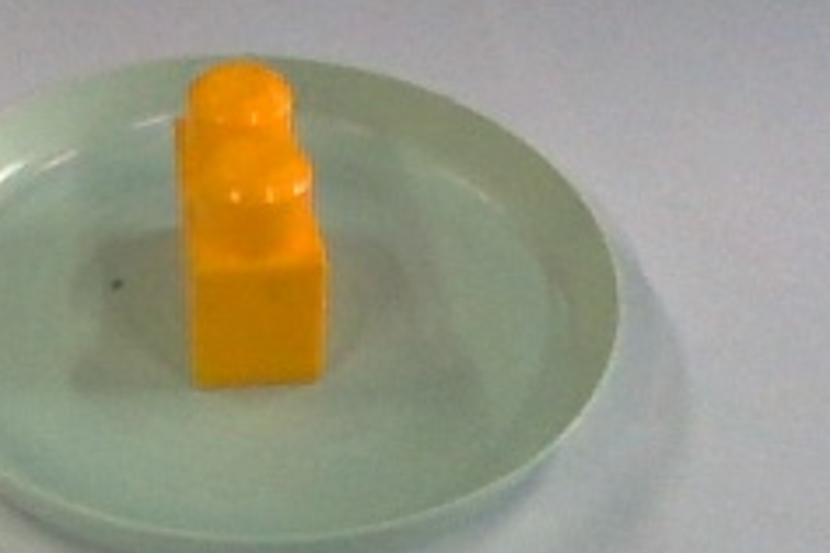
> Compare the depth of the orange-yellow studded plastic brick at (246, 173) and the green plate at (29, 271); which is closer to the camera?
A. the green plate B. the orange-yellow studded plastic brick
B
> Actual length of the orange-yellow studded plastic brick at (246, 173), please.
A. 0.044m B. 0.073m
B
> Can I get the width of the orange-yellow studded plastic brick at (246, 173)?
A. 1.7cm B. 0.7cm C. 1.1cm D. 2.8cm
D
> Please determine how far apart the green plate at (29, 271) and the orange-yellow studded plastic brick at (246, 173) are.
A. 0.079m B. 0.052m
A
